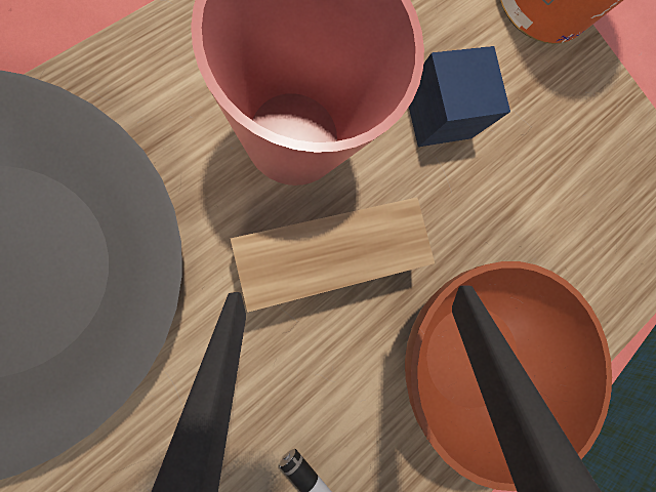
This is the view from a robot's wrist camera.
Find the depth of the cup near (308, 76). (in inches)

The cup near (308, 76) sits about 7.0 inches away.

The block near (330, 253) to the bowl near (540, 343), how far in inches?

The distance is about 5.0 inches.

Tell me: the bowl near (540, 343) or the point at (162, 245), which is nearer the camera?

The point at (162, 245) is in front.

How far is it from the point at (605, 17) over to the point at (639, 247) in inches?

Close to 5.9 inches.

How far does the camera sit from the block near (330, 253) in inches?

6.4 inches, roughly.

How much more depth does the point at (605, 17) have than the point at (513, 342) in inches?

1.5 inches.

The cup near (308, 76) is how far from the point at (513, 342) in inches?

Roughly 7.0 inches in a straight line.

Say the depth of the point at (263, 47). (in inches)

Approximately 6.1 inches.

